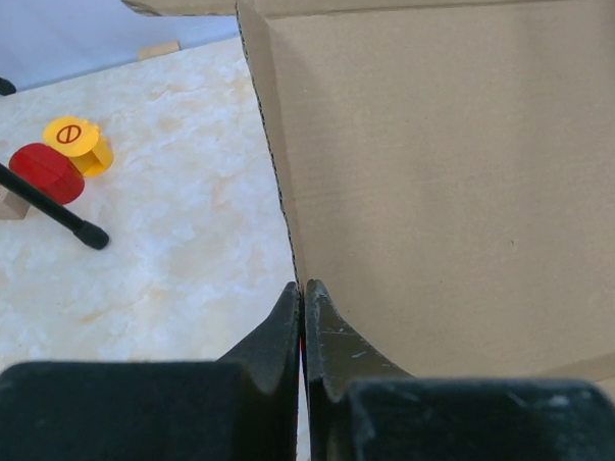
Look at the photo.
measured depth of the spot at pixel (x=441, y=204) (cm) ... 20.2
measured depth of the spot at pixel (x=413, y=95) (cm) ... 20.0
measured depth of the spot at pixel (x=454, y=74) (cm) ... 20.5
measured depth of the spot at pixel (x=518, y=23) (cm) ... 21.3
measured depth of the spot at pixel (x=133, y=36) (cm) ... 52.6
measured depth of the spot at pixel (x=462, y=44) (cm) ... 20.6
